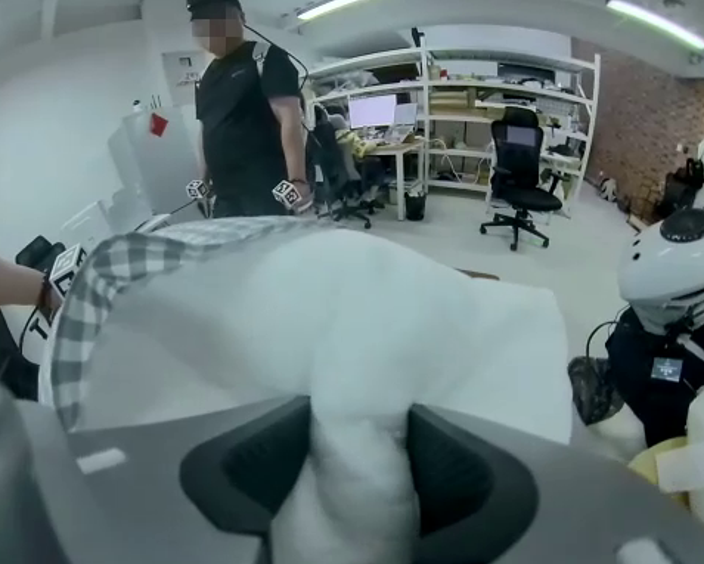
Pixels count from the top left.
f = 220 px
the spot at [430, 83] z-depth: 216 cm
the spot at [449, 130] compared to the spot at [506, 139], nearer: The spot at [506, 139]
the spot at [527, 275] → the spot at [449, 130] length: 234 cm
